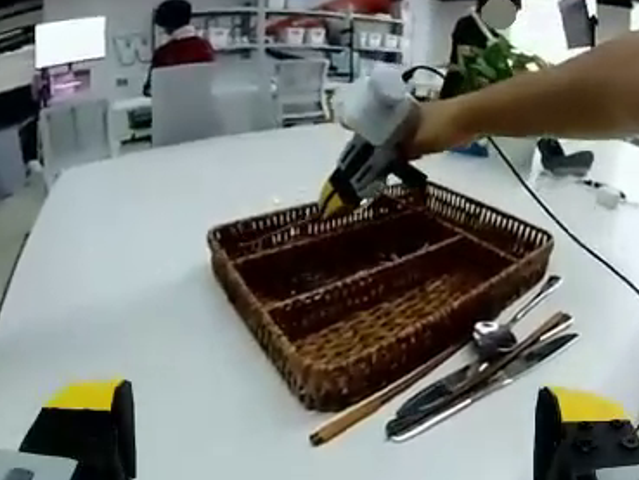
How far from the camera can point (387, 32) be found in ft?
15.561

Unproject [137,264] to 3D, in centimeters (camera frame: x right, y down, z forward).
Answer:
(-24.2, 3.6, 44.5)

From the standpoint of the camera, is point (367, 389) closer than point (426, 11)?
Yes

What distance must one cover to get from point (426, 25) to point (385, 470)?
599.9 centimetres

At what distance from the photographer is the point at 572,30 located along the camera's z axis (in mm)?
1532

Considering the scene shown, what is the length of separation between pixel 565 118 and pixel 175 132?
113.7cm

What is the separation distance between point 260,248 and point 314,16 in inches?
198.84

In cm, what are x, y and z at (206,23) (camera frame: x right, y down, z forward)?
(-154.6, -283.2, 408.6)

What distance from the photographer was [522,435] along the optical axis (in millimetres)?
217

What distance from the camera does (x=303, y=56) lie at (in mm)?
4620

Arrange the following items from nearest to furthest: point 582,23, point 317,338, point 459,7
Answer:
point 317,338, point 582,23, point 459,7

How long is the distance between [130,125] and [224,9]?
2.284m

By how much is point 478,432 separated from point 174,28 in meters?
2.355

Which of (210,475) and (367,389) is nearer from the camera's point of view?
(210,475)

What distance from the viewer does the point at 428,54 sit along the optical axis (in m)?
5.018

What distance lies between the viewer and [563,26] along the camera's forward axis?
165.5cm

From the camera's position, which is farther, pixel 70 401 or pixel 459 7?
pixel 459 7

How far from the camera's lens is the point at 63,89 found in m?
2.122

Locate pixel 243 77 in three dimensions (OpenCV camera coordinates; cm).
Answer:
(-27.7, -57.0, 118.7)

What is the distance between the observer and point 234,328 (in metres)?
0.344

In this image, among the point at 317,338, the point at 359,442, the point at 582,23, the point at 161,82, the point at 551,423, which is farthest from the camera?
the point at 582,23

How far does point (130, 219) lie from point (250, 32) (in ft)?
15.314

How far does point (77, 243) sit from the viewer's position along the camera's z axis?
49.2 cm
